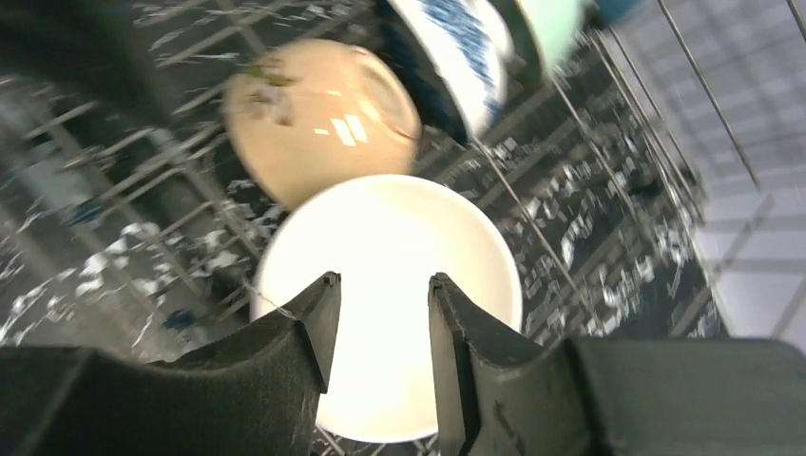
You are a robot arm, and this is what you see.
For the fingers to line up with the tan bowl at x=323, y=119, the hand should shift three centimetres left.
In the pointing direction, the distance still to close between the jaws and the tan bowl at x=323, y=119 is nine centimetres.
